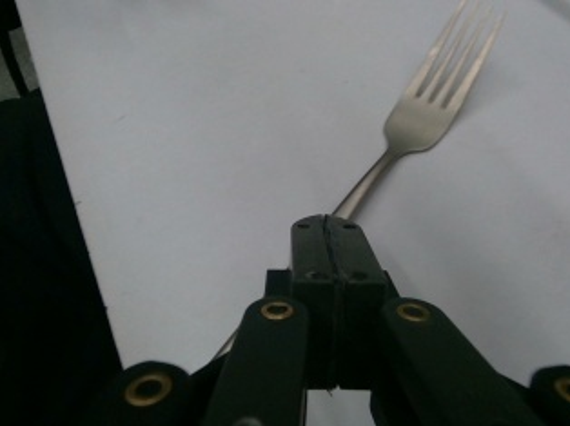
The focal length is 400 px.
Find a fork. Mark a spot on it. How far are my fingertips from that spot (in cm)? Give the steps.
Where the fingertips would meet: at (314, 240), depth: about 11.2 cm
Fork: at (429, 104), depth: about 16.2 cm
Ahead = object depth - fingertip depth = 16.2 - 11.2 = 5.0 cm
Right of the fingertips: about 5.1 cm
Down from the fingertips: about -5.3 cm
Straight-line distance = sqrt(ahead^2 + right^2 + down^2) = sqrt(5.0^2 + 5.1^2 + (-5.3)^2) = 8.9 cm
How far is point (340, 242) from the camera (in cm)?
8.8
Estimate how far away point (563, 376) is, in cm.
5.4
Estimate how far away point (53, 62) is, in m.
0.211
